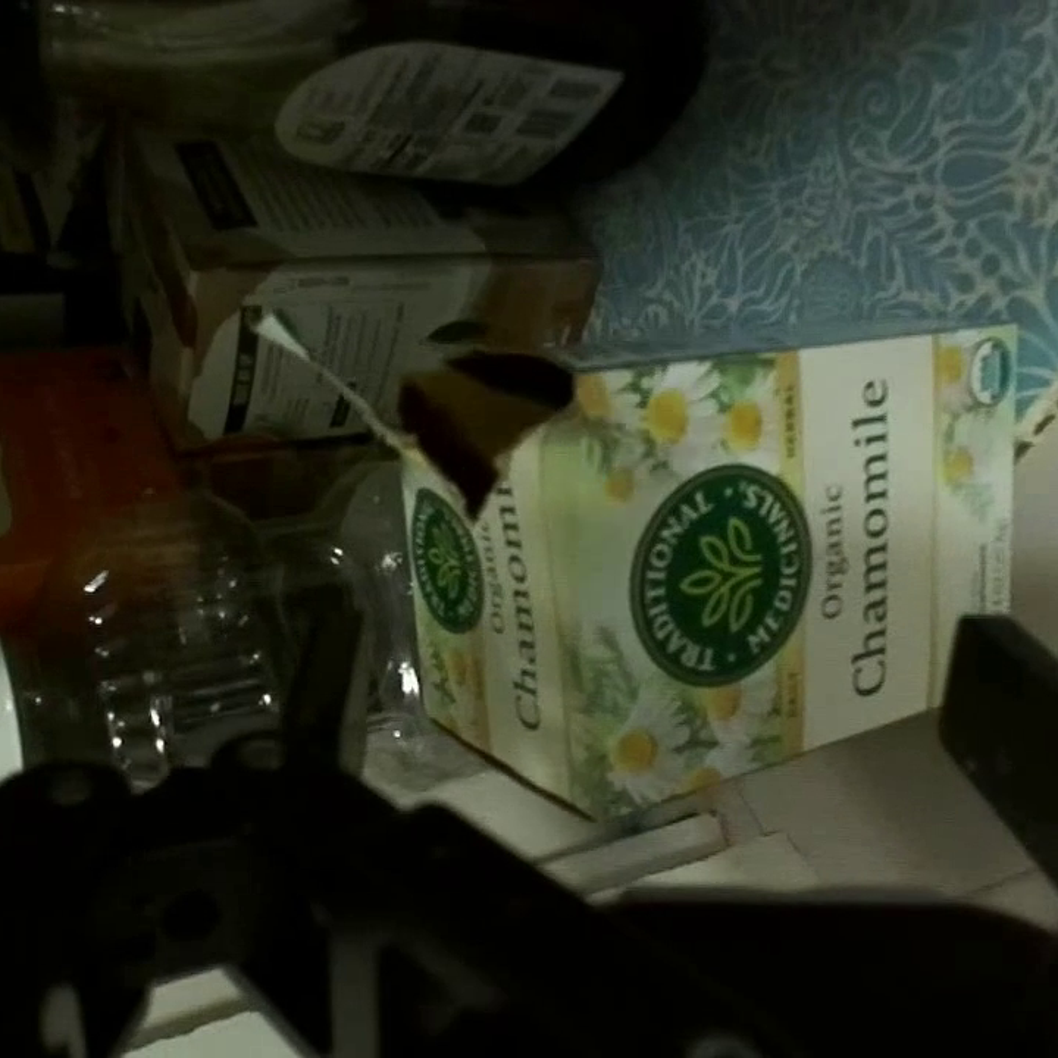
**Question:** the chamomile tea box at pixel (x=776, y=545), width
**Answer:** ~78 mm

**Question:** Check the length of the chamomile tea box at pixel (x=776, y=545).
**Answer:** ~127 mm

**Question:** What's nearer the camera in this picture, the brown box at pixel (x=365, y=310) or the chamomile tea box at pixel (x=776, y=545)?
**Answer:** the chamomile tea box

